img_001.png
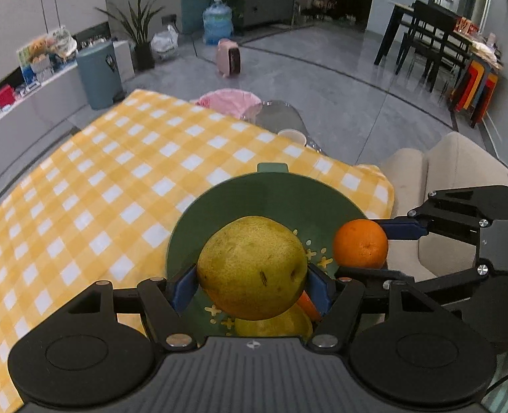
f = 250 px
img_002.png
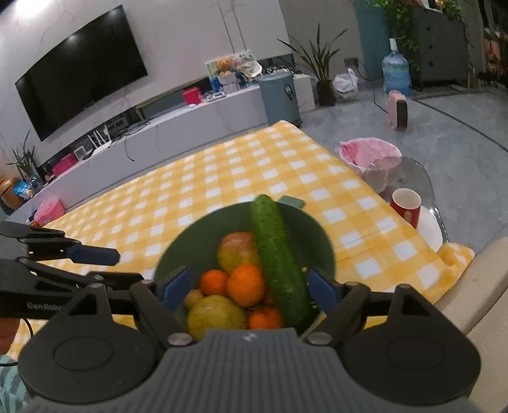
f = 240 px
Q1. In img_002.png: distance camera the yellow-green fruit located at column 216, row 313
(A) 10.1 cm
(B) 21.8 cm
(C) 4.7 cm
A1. (B) 21.8 cm

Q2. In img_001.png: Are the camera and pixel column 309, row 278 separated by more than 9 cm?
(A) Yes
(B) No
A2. (A) Yes

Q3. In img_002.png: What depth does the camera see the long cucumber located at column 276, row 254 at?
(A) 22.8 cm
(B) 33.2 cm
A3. (A) 22.8 cm

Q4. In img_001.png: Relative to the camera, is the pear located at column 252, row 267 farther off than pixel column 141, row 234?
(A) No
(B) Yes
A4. (A) No

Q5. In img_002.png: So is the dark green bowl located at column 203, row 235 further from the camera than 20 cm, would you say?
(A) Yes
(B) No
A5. (A) Yes

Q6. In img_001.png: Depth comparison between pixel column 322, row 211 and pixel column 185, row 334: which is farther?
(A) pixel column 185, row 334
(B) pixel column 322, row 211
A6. (B) pixel column 322, row 211

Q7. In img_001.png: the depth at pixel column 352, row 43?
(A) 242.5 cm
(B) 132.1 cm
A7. (A) 242.5 cm

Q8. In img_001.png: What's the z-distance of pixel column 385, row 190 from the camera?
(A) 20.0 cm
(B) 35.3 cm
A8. (B) 35.3 cm

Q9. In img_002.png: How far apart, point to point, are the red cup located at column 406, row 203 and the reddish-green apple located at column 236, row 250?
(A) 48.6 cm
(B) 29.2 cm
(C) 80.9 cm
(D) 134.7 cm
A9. (A) 48.6 cm

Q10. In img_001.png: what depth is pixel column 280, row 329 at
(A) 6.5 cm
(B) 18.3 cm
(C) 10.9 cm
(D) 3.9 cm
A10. (B) 18.3 cm

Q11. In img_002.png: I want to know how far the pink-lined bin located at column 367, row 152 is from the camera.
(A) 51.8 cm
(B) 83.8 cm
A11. (B) 83.8 cm

